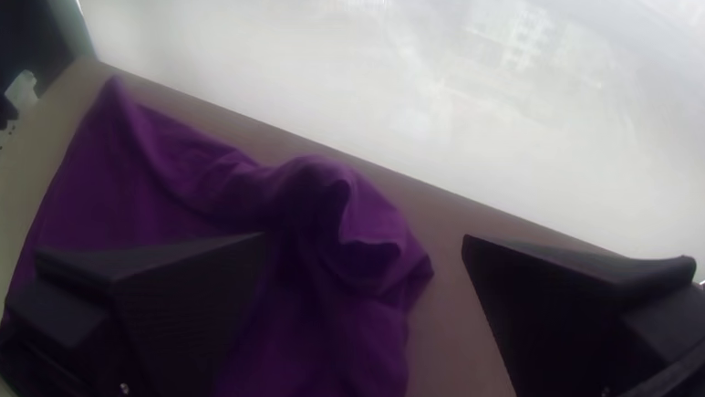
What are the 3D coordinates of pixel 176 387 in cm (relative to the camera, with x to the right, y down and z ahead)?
(-4.0, 4.4, 5.4)

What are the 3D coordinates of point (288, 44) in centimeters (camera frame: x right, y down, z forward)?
(-9.8, -22.7, 42.1)

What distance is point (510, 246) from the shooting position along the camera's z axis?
7.7 cm

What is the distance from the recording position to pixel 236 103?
0.351 meters

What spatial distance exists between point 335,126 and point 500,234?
20.1cm

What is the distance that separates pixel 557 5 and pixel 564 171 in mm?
197

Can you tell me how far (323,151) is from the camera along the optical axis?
309mm

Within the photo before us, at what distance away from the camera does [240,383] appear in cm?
19.4

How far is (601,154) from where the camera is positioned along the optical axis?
0.315m

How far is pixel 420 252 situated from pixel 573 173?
223 millimetres

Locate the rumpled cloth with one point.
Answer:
(313, 199)

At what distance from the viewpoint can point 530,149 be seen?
31.7 cm

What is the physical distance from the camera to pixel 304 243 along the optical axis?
8.26 inches

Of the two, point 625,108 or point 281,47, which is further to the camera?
point 281,47

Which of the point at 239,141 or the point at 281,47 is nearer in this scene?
the point at 239,141

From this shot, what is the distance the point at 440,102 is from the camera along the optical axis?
0.351 m

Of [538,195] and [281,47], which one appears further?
[281,47]

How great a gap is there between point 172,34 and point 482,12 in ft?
1.943
